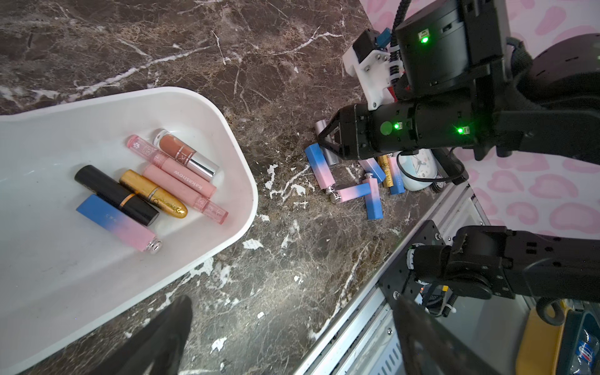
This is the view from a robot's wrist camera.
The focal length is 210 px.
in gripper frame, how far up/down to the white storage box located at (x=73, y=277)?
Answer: 7.7 cm down
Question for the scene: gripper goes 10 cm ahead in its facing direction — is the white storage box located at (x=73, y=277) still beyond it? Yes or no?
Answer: no
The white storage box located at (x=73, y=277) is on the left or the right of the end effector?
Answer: left
